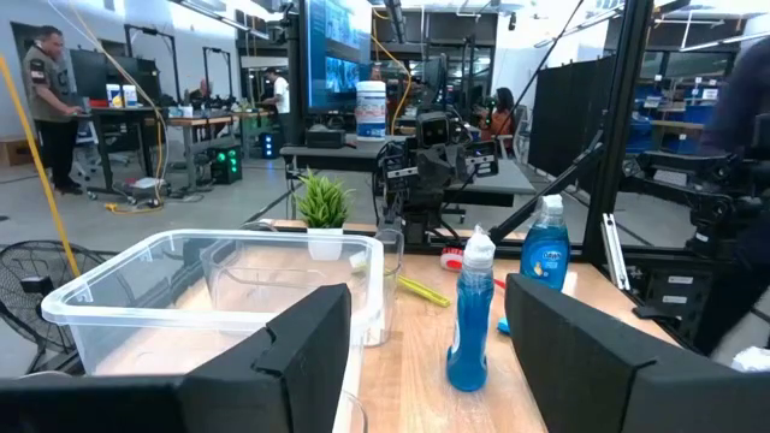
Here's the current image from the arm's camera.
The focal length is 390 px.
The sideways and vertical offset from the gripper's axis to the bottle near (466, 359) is 3 inches to the right and 9 inches down.
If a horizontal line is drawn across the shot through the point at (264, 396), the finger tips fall above it.
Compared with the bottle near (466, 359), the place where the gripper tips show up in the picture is higher.
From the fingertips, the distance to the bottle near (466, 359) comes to 13 inches.
